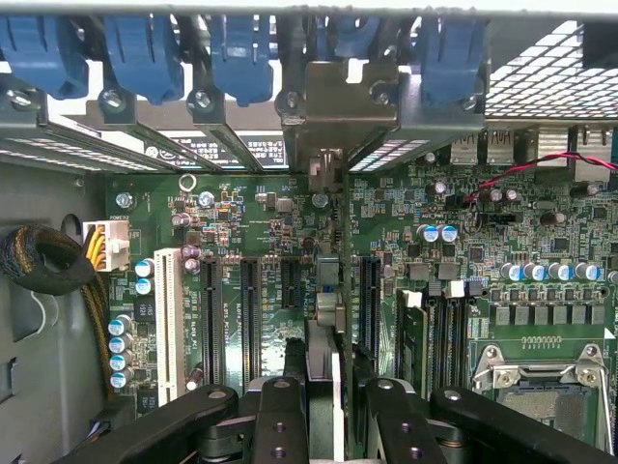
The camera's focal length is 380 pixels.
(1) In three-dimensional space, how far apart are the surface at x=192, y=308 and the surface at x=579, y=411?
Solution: About 21.8 cm.
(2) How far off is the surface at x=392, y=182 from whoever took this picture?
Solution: About 19.8 cm.
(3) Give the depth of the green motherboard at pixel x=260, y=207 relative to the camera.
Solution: About 19.6 cm.
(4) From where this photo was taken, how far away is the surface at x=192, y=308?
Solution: About 19.8 cm.
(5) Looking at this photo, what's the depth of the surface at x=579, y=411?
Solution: About 20.7 cm.
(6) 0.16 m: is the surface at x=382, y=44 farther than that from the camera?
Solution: No.
